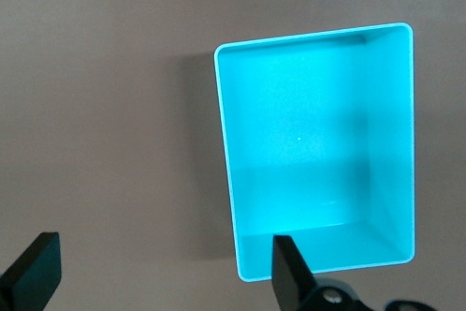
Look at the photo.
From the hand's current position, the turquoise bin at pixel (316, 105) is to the right.
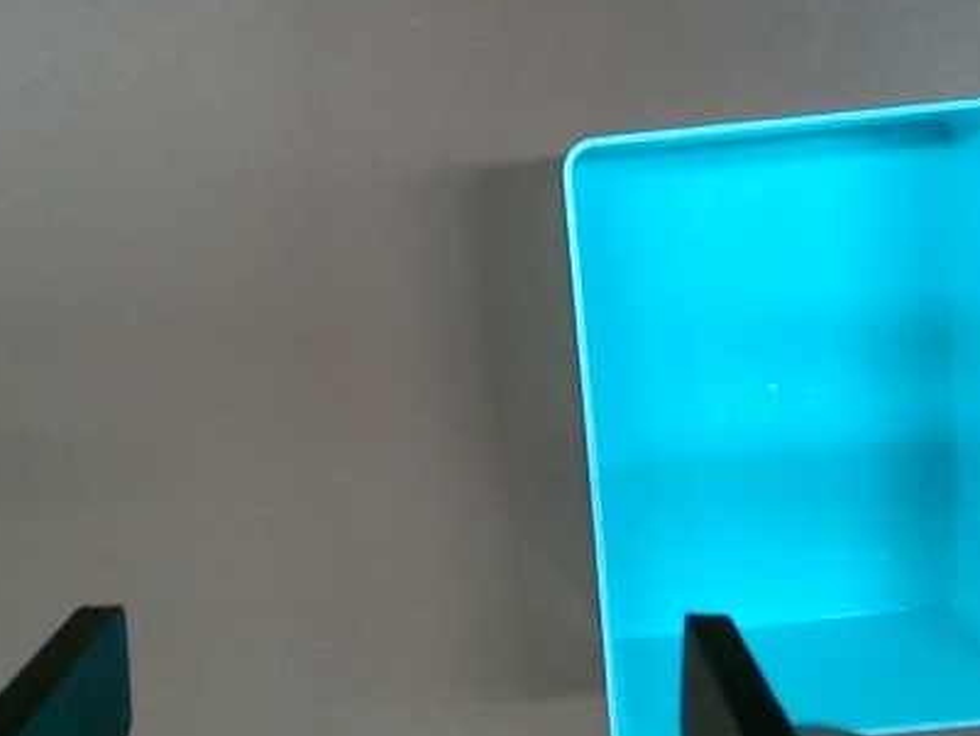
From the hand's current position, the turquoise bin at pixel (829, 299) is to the right.
